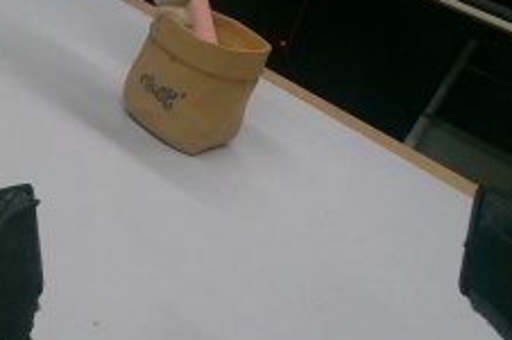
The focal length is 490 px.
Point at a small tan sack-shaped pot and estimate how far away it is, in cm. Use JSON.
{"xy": [191, 78], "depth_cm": 30.0}
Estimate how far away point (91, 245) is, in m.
0.228
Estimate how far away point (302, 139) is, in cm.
41.1
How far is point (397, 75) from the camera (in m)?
1.666
